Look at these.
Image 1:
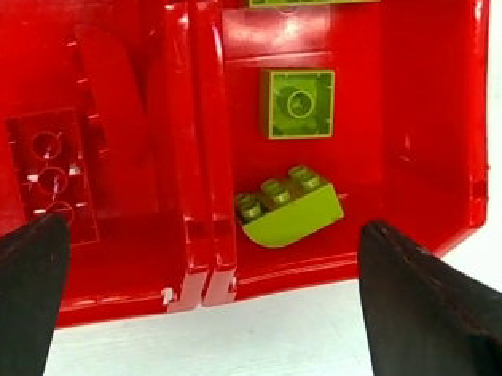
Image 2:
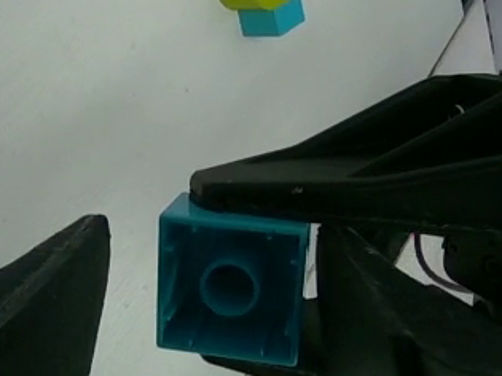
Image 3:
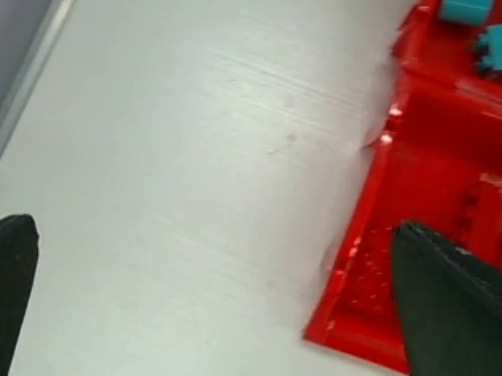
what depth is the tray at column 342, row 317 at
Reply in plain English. Maybe 417mm.
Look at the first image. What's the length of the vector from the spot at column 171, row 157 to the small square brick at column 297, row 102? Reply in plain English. About 88mm.
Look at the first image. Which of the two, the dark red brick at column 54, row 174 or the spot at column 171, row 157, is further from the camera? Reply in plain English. My answer is the dark red brick at column 54, row 174.
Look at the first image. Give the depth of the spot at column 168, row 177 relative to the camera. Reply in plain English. Estimated at 253mm.
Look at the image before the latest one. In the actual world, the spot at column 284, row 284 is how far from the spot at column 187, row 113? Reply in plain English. Roughly 275mm in a straight line.
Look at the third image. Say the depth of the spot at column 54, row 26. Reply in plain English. It's roughly 472mm from the lens.
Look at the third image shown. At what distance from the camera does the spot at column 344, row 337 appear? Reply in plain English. Roughly 405mm from the viewpoint.
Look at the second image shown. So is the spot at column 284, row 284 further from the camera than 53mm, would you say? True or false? True.
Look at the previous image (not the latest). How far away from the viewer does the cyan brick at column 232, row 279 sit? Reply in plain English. The cyan brick at column 232, row 279 sits about 135mm away.
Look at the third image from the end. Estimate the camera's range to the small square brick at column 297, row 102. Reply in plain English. I'd say 299mm.
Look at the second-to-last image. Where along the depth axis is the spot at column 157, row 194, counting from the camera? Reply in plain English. I'd estimate 386mm.
